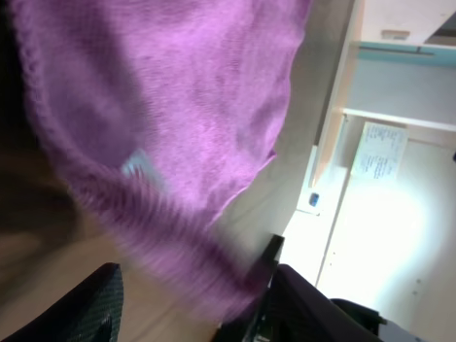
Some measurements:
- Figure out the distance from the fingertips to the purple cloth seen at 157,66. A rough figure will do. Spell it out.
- eight centimetres
